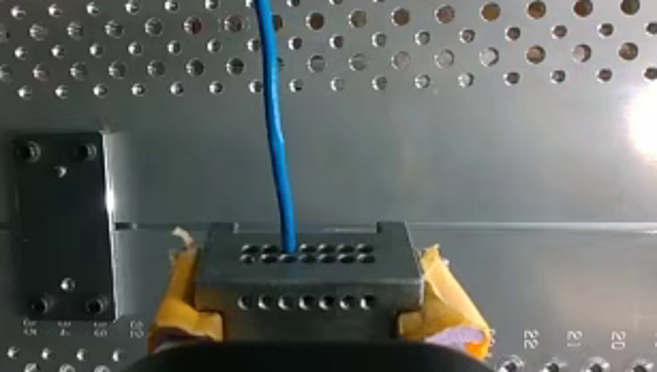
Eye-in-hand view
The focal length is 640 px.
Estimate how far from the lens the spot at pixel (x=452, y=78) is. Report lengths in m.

0.304

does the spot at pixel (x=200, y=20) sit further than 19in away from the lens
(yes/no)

no

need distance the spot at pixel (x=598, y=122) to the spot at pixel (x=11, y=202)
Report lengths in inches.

11.5

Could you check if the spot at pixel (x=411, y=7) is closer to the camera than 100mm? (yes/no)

no

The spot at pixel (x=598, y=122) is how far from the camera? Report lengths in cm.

30.2

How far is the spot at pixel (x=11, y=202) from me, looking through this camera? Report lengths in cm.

33.2

